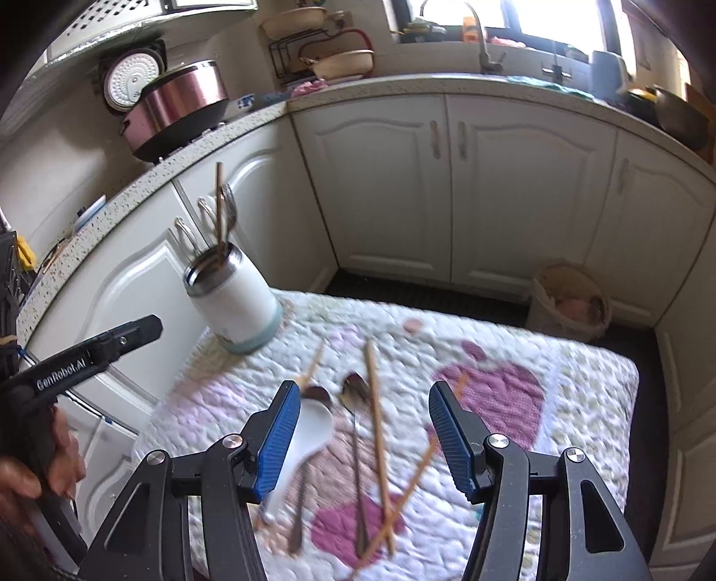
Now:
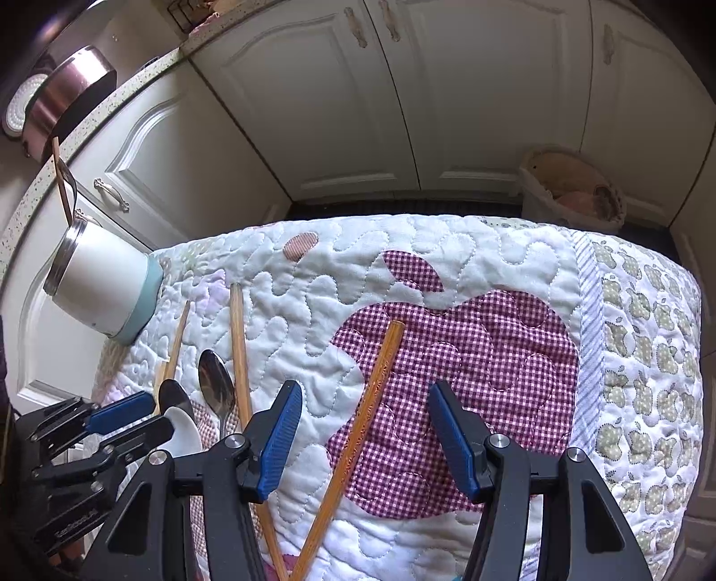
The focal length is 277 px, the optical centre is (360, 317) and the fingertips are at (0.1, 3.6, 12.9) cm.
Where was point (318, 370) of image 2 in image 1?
[423, 391]
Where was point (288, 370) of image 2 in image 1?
[405, 389]
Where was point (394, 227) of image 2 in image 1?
[464, 326]
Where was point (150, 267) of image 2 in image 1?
[275, 303]
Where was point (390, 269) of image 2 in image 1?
[463, 348]
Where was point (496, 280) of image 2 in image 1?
[510, 360]
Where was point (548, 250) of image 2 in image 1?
[536, 349]
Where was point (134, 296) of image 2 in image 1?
[266, 322]
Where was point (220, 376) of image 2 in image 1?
[364, 389]
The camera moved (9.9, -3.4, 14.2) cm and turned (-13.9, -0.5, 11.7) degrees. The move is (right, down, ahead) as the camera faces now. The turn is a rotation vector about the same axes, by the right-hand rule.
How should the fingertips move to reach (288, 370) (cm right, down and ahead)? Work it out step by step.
In image 1: (405, 389)
Lens distortion: small
Corrected for the turn = (405, 389) rotated by (13.9, 0.5, -11.7) degrees = (413, 310)
Disparity in x = 413 - 288 = 125 px
Pixels from centre = 413 - 360 = 53 px
Depth = (focal length · move right - pixels from centre · move ahead) / disparity = (277 · 9.9 - 53 · 14.2) / 125 = (2742.3 - 752.6) / 125 = 1989.7 / 125 = 15.9 cm
Right of the camera ≈ -4.3 cm
Down from the camera ≈ 3.2 cm
From the fingertips = (right, down, depth) - fingertips = (-4.3, 3.2, 15.9) - (0.1, 3.6, 12.9) = (-4.4, -0.4, 3.0) cm
Between the fingers? no
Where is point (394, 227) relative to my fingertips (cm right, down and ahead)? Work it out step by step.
In image 1: (464, 326)
Lens distortion: too large to triangulate
Depth by eye ≈ 16.1 cm
Right of the camera ≈ 2.0 cm
Down from the camera ≈ -5.4 cm
From the fingertips = (right, down, depth) - fingertips = (2.0, -5.4, 16.1) - (0.1, 3.6, 12.9) = (1.9, -9.0, 3.2) cm
Between the fingers? no
